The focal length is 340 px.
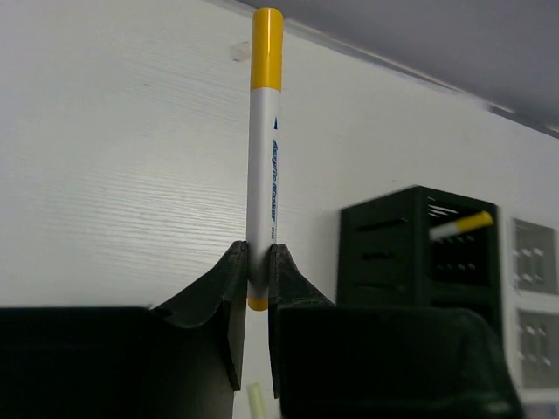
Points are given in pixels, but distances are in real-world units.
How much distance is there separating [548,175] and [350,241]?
48.3 centimetres

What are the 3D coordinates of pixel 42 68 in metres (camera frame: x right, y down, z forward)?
(-0.226, -0.142, 0.333)

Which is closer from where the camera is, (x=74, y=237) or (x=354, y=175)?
(x=74, y=237)

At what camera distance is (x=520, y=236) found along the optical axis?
400 millimetres

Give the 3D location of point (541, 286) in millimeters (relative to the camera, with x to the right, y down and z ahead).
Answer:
(299, 82, 378)

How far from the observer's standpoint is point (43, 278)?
0.304 meters

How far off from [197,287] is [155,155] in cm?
29.6

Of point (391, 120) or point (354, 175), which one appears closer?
point (354, 175)

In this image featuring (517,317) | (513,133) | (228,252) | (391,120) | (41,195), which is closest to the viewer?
(228,252)

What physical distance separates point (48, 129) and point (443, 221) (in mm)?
404

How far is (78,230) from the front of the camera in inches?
12.62

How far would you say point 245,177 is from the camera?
39.3cm

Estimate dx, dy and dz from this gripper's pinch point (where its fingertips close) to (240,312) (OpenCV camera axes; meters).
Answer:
(-0.003, 0.009, -0.060)

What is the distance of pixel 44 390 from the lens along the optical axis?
0.029 m

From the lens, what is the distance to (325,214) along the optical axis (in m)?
0.425

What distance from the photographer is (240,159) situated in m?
0.395

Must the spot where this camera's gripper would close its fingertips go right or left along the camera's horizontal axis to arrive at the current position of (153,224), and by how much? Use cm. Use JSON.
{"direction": "left", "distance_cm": 11.6}

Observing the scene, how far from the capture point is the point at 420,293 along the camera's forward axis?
295mm

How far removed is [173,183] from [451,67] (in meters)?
0.467

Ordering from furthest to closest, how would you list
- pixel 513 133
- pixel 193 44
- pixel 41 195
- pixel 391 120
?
pixel 513 133 → pixel 391 120 → pixel 193 44 → pixel 41 195

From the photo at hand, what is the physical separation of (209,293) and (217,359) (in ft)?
0.107

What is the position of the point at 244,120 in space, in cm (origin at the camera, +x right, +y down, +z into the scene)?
(-3.3, -11.0, 40.6)

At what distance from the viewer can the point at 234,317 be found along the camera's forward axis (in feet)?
0.255

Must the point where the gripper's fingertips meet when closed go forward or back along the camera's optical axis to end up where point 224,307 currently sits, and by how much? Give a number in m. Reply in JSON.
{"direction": "back", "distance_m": 0.070}

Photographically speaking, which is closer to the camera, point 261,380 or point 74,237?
point 74,237

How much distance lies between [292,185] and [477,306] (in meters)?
0.230

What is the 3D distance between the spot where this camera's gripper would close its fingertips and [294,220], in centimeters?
26.0
